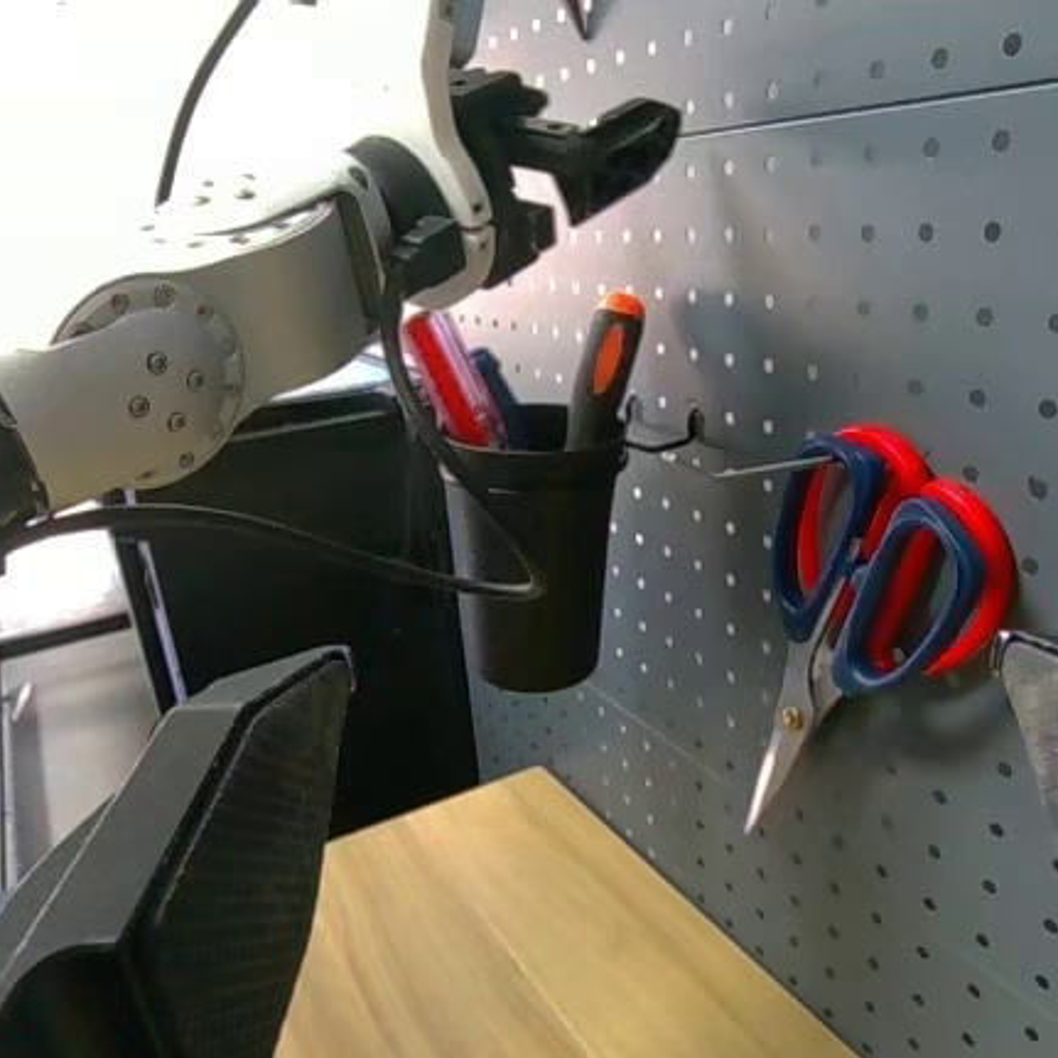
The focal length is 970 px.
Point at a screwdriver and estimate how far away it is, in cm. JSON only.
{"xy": [600, 386], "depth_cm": 37.6}
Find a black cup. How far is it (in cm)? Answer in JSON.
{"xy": [551, 492], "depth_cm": 38.9}
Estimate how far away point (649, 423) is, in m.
0.457
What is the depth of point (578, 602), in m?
0.417
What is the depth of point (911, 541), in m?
0.316
